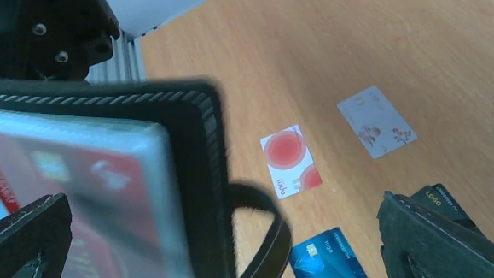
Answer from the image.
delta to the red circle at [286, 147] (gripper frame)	7.8cm to the right, then 17.3cm down, then 28.2cm forward
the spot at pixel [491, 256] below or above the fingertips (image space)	below
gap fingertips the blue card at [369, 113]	35.6cm
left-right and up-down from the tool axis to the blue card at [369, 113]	17.5cm to the right, then 12.5cm down
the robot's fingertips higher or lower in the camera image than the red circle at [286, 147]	lower
